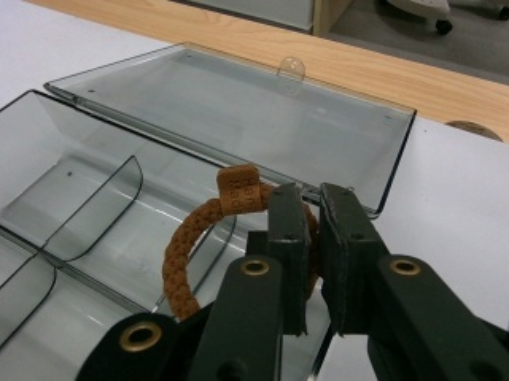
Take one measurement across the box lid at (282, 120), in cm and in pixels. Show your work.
True span: about 18.4 cm
Edges: (128, 60), (396, 166)
Span in the image = sqrt((396 - 128)^2 + (166 - 60)^2) = 288 px
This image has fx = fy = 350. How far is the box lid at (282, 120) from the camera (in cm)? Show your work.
Distance = focal length * true span / span in the image = 350 * 18.4 / 288 = 22.4 cm
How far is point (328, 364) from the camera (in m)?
0.140
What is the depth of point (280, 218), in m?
0.083
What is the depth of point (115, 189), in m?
0.171
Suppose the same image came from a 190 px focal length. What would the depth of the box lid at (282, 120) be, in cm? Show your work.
Distance = focal length * true span / span in the image = 190 * 18.4 / 288 = 12.1 cm
